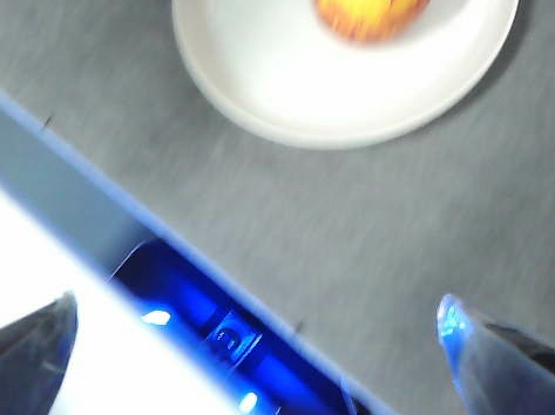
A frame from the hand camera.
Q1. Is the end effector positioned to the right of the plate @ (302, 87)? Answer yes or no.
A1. no

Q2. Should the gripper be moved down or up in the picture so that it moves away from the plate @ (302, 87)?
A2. down

